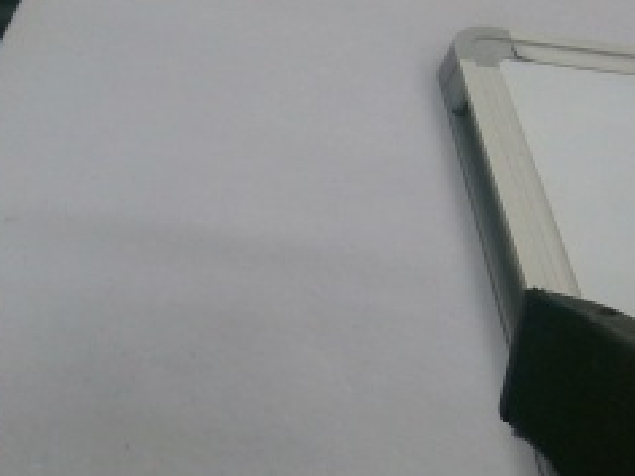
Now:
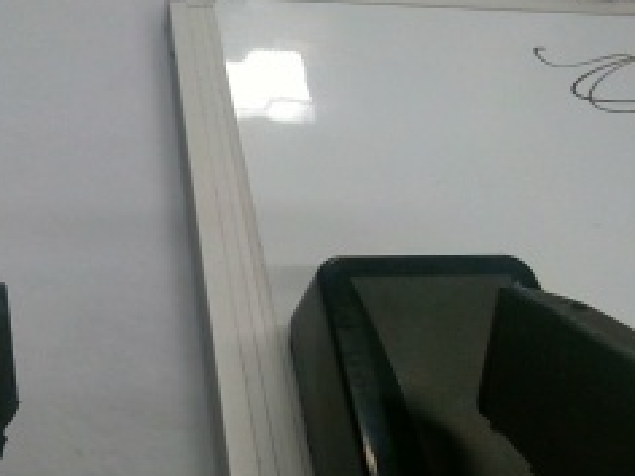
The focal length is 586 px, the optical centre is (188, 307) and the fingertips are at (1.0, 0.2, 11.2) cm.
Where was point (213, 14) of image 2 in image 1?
[501, 76]
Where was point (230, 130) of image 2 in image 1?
[541, 199]
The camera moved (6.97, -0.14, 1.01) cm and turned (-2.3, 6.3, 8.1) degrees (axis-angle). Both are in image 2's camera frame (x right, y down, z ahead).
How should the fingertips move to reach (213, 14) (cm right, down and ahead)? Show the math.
Match in image 1: (501, 76)
Lens distortion: small
Without the rotation = (501, 76) rotated by (2.3, -6.3, -8.1) degrees = (392, 24)
Disparity in x = 392 − 213 = 179 px
Pixels from centre = 392 − 188 = 204 px
Depth = (focal length × move right − pixels from centre × move ahead) ÷ disparity = (586 × 6.97 − 204 × 1.01) ÷ 179 = (4084.42 − 206.04) ÷ 179 = 3878.38 ÷ 179 = 21.7 cm
Right of the camera = (x − centre x) × depth ÷ focal length = (213 − 188) × 21.7 ÷ 586 = 0.9 cm
Down from the camera = (y − centre y) × depth ÷ focal length = (14 − 307) × 21.7 ÷ 586 = -10.8 cm
Offset = (right, down, depth) − fingertips = (0.9, -10.8, 21.7) − (1.0, 0.2, 11.2) = (-0.1, -11.0, 10.5) cm
If I closed now, would that point be between the fingertips? no
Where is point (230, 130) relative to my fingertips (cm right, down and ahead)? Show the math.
Match in image 1: (541, 199)
Lens distortion: small
Without the rotation = (541, 199) rotated by (2.3, -6.3, -8.1) degrees = (442, 139)
Disparity in x = 442 − 230 = 212 px
Pixels from centre = 442 − 188 = 254 px
Depth = (focal length × move right − pixels from centre × move ahead) ÷ disparity = (586 × 6.97 − 254 × 1.01) ÷ 212 = (4084.42 − 256.54) ÷ 212 = 3827.88 ÷ 212 = 18.1 cm
Right of the camera = (x − centre x) × depth ÷ focal length = (230 − 188) × 18.1 ÷ 586 = 1.3 cm
Down from the camera = (y − centre y) × depth ÷ focal length = (130 − 307) × 18.1 ÷ 586 = -5.5 cm
Offset = (right, down, depth) − fingertips = (1.3, -5.5, 18.1) − (1.0, 0.2, 11.2) = (0.3, -5.7, 6.9) cm
If I closed now, would that point be between the fingertips? no
